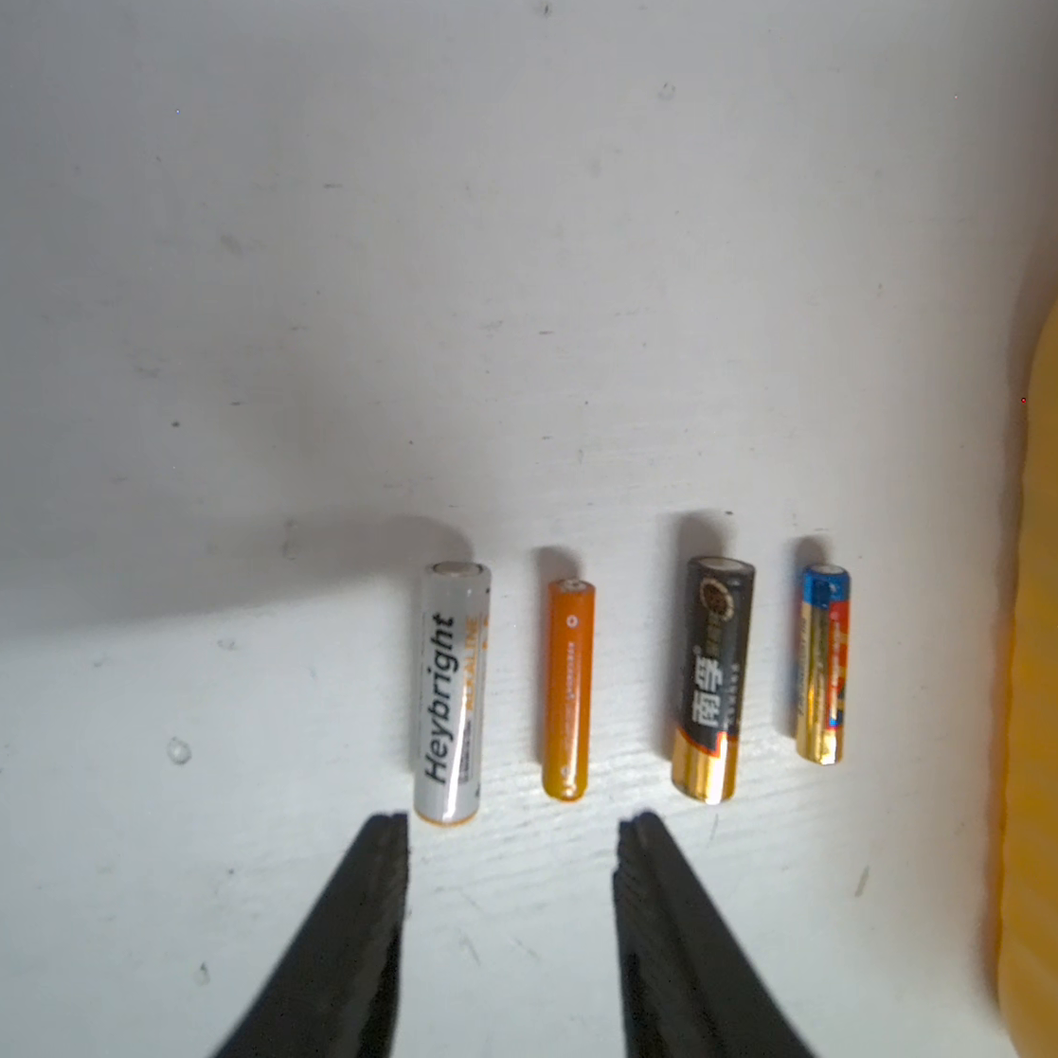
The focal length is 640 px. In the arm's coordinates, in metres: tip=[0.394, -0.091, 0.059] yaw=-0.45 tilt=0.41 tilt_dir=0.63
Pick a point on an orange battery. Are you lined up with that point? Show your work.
Orange battery: pixel (572, 594)
Spot straight below the gripper: (485, 727)
Offset right in the image ≈ 0.019 m
Offset up in the image ≈ 0.025 m
Image right, in the arm's axes = (cos(yaw), sin(yaw)) = (cos(-0.45), sin(-0.45)) = (0.900, -0.435)
Image up, in the arm's axes = (-sin(yaw), cos(yaw)) = (0.435, 0.900)
Move = offset right × image right + offset up × image up = 0.019 × (0.900, -0.435) + 0.025 × (0.435, 0.900) = (0.028, 0.014) m
Target = tip + move = (0.394, -0.091) + (0.028, 0.014) = (0.422, -0.077) m
Length of the move = √(0.028² + 0.014²) = 0.031 m
Lined up (within 0.02 m)? 0.031 ≥ 0.02, so no
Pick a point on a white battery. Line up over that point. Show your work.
White battery: pixel (453, 653)
Spot straight below the gripper: (485, 727)
Offset right in the image ≈ -0.006 m
Offset up in the image ≈ 0.016 m
Image right, in the arm's axes = (cos(yaw), sin(yaw)) = (cos(-0.45), sin(-0.45)) = (0.900, -0.435)
Image up, in the arm's axes = (-sin(yaw), cos(yaw)) = (0.435, 0.900)
Move = offset right × image right + offset up × image up = -0.006 × (0.900, -0.435) + 0.016 × (0.435, 0.900) = (0.002, 0.017) m
Target = tip + move = (0.394, -0.091) + (0.002, 0.017) = (0.396, -0.074) m
Length of the move = √(0.002² + 0.017²) = 0.017 m
Lined up before the move (within 0.02 m)? 0.017 < 0.02, so yes
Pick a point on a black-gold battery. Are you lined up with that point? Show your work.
Black-gold battery: pixel (718, 605)
Spot straight below the gripper: (485, 727)
Offset right in the image ≈ 0.049 m
Offset up in the image ≈ 0.022 m
Image right, in the arm's axes = (cos(yaw), sin(yaw)) = (cos(-0.45), sin(-0.45)) = (0.900, -0.435)
Image up, in the arm's axes = (-sin(yaw), cos(yaw)) = (0.435, 0.900)
Move = offset right × image right + offset up × image up = 0.049 × (0.900, -0.435) + 0.022 × (0.435, 0.900) = (0.054, -0.002) m
Target = tip + move = (0.394, -0.091) + (0.054, -0.002) = (0.448, -0.093) m
Length of the move = √(0.054² + (-0.002)²) = 0.054 m
Lined up (within 0.02 m)? 0.054 ≥ 0.02, so no
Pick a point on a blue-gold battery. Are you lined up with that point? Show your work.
Blue-gold battery: pixel (825, 582)
Spot straight below the gripper: (485, 727)
Offset right in the image ≈ 0.077 m
Offset up in the image ≈ 0.024 m
Image right, in the arm's axes = (cos(yaw), sin(yaw)) = (cos(-0.45), sin(-0.45)) = (0.900, -0.435)
Image up, in the arm's axes = (-sin(yaw), cos(yaw)) = (0.435, 0.900)
Move = offset right × image right + offset up × image up = 0.077 × (0.900, -0.435) + 0.024 × (0.435, 0.900) = (0.080, -0.012) m
Target = tip + move = (0.394, -0.091) + (0.080, -0.012) = (0.474, -0.103) m
Length of the move = √(0.080² + (-0.012)²) = 0.081 m
Lined up (within 0.02 m)? 0.081 ≥ 0.02, so no
